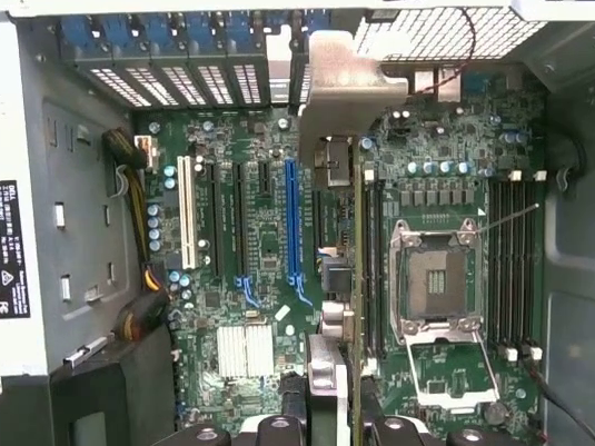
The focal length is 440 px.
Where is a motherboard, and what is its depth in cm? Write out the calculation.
Position in the image: (253, 245)
Opposite edges: (150, 256), (542, 256)
Size in the image = 542 - 150 = 392 px
Real size ~ 31.9 cm
Distance from the camera = focal length * real size / size in the image = 440 * 31.9 / 392 = 35.8 cm
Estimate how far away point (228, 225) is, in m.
0.349
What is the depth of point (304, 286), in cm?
35.4
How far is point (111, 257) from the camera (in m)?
0.295
